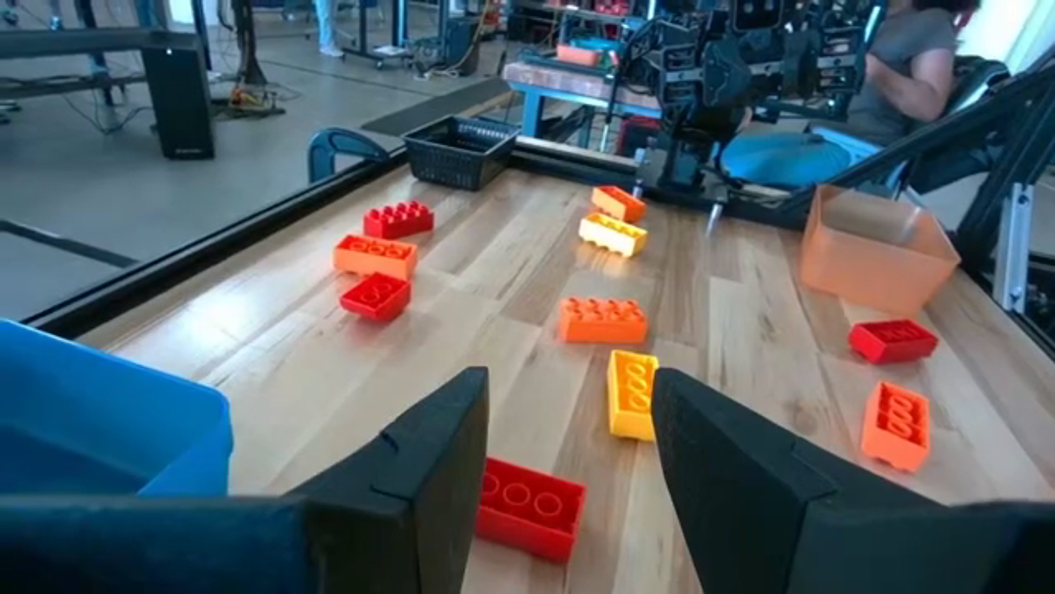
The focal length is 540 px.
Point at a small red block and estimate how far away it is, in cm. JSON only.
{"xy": [529, 517], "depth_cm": 25.9}
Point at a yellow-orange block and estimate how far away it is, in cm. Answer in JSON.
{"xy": [632, 368], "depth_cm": 36.2}
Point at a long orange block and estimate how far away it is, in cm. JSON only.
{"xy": [895, 434], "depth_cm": 33.4}
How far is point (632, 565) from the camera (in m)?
0.259
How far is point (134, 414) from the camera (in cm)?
24.8
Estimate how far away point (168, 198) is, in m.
2.574
